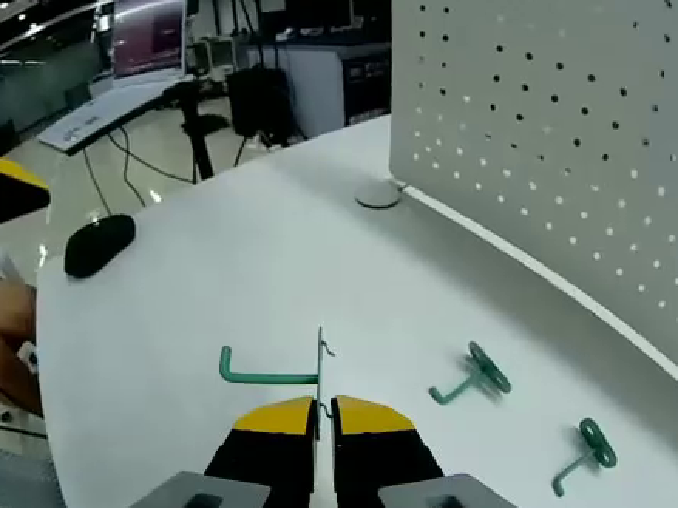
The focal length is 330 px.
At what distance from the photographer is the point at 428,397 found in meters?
0.190

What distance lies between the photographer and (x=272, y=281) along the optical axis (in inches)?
10.59

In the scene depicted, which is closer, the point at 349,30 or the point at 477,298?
the point at 477,298

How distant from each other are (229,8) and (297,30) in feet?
11.374

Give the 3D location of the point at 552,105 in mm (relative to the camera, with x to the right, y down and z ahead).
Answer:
(161, -109, 187)

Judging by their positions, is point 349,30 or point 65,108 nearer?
point 349,30

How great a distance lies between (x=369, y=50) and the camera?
74.18 inches

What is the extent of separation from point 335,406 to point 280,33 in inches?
110.57

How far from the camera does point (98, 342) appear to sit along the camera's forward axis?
0.215 metres

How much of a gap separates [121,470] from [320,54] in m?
2.285

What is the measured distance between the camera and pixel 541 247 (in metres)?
0.253

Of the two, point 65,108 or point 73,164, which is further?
point 65,108

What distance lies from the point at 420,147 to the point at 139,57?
0.593 metres

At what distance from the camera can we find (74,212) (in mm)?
1842

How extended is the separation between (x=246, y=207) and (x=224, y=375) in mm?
204

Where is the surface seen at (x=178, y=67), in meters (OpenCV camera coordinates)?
(-0.272, -0.321, 0.443)

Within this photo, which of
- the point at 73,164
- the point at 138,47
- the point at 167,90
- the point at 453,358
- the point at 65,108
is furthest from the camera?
the point at 65,108

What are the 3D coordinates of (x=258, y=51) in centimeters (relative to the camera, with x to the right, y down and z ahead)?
(-65.1, -168.4, 227.9)

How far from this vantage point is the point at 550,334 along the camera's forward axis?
0.215 m

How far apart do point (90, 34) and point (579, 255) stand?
6.174m

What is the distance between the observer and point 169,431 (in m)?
0.168

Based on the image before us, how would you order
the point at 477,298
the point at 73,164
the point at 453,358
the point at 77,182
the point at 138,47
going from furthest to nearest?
the point at 73,164
the point at 77,182
the point at 138,47
the point at 477,298
the point at 453,358

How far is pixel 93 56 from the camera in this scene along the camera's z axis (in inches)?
132.65
